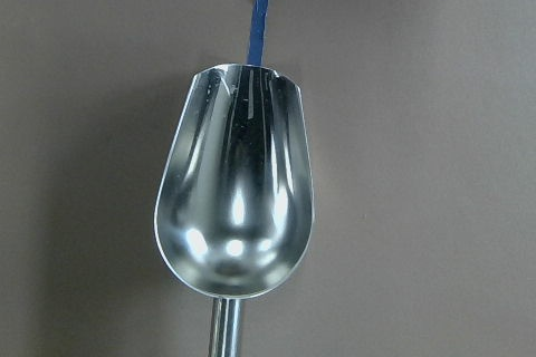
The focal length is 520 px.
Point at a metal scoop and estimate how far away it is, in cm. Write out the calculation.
Pixel: (235, 201)
Edges: (158, 200), (308, 239)
Apparent size = √((308 - 158)² + (239 - 200)²) = 155 px
Actual size ≈ 9.7 cm
Depth = focal length · actual size / apparent size = 520 · 9.7 / 155 = 32.5 cm
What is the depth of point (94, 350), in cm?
35.2
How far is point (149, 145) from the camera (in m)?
0.35
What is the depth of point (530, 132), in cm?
36.7
